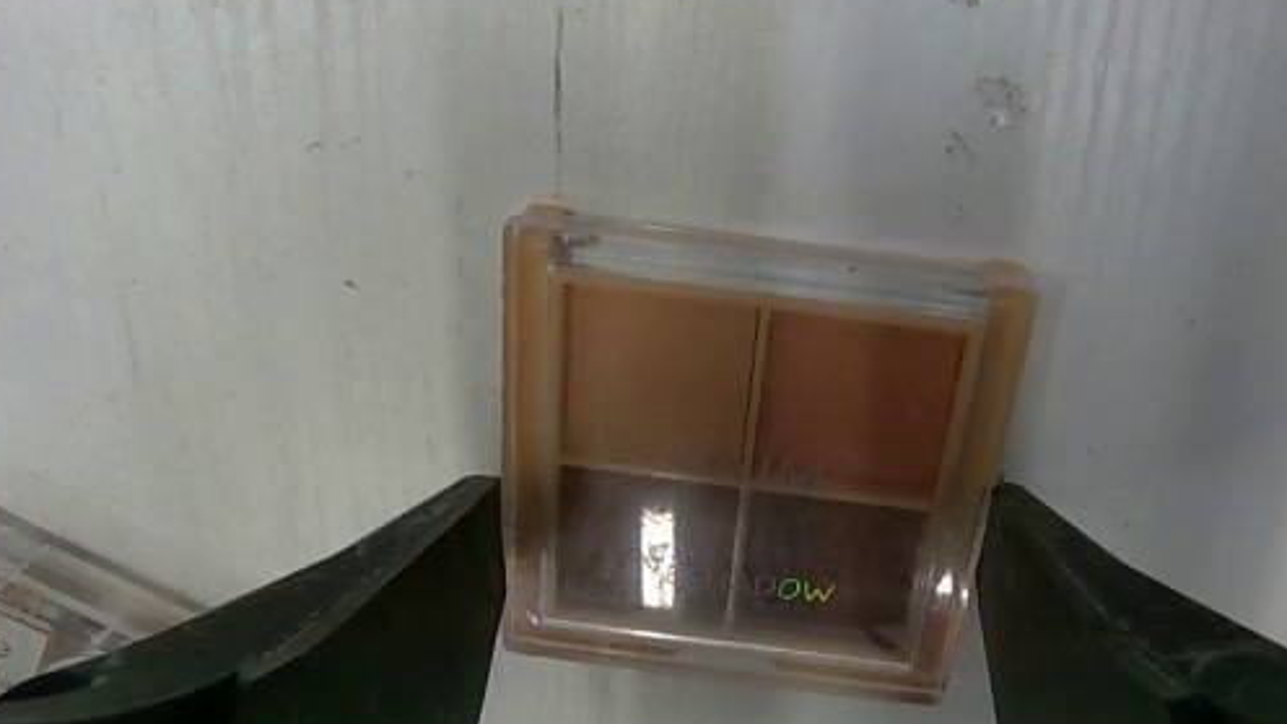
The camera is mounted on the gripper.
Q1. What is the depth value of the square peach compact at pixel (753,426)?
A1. 140 millimetres

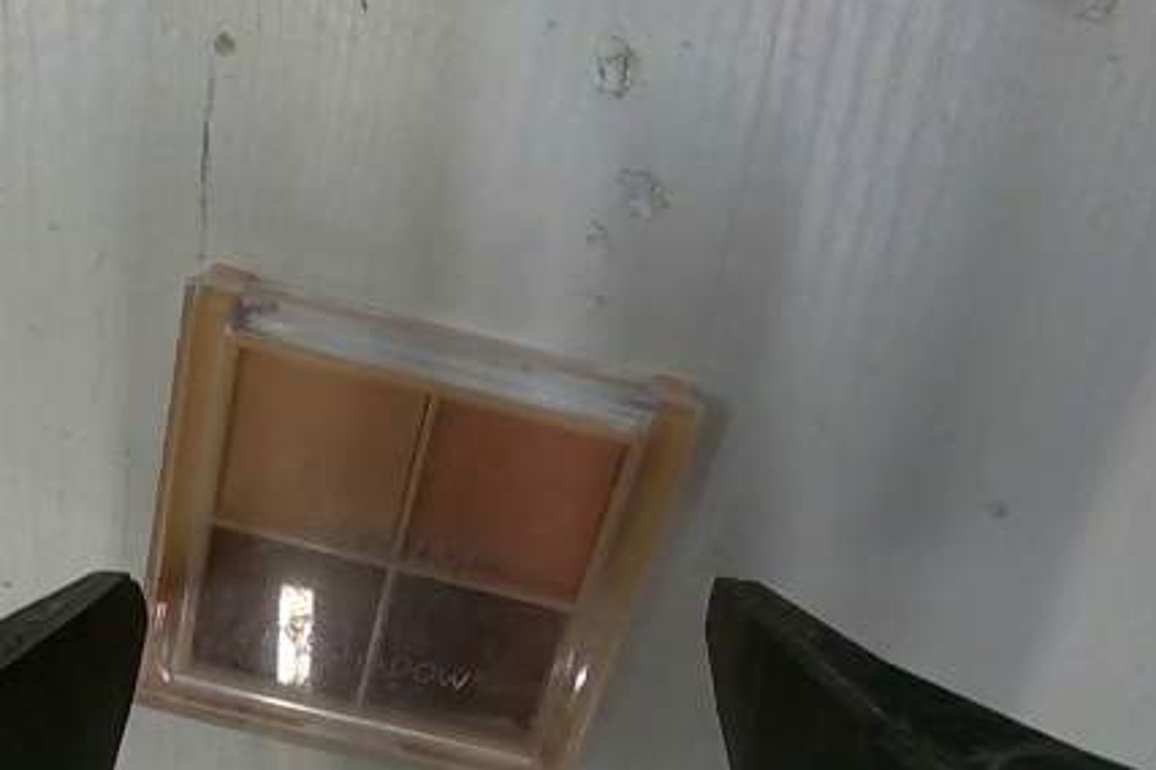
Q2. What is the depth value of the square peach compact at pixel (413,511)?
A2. 150 millimetres

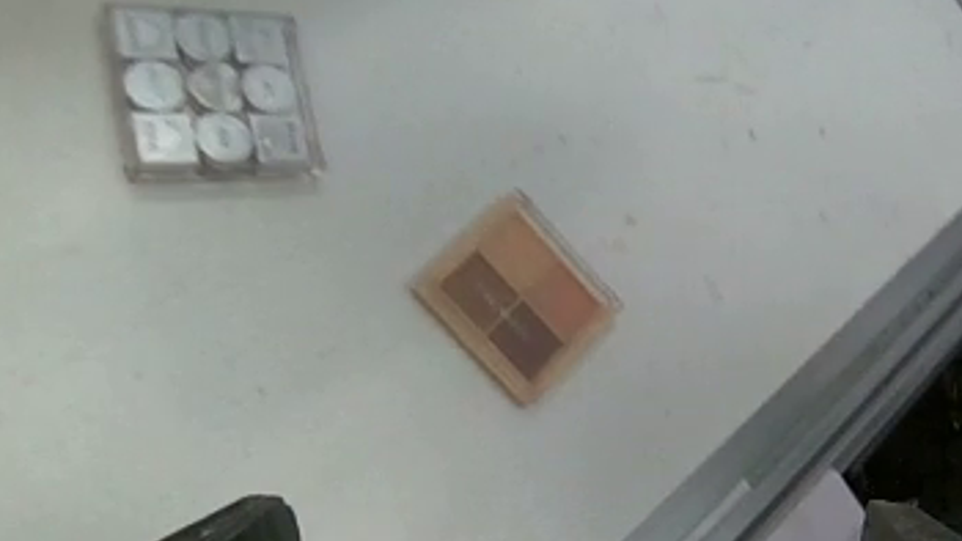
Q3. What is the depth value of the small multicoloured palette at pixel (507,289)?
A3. 447 millimetres

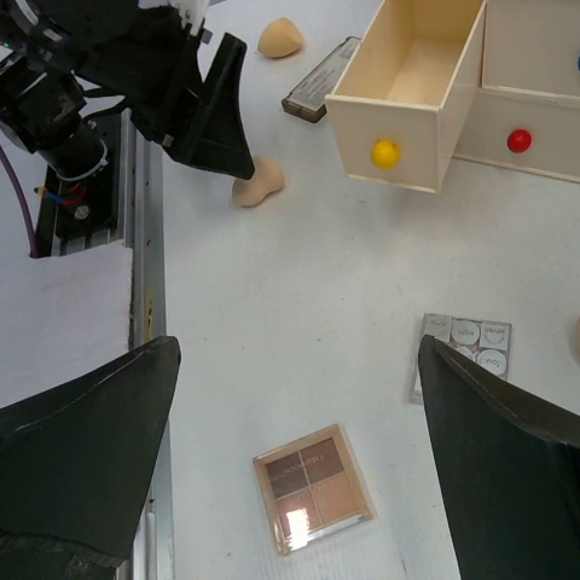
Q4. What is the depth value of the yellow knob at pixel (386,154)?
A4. 310 millimetres

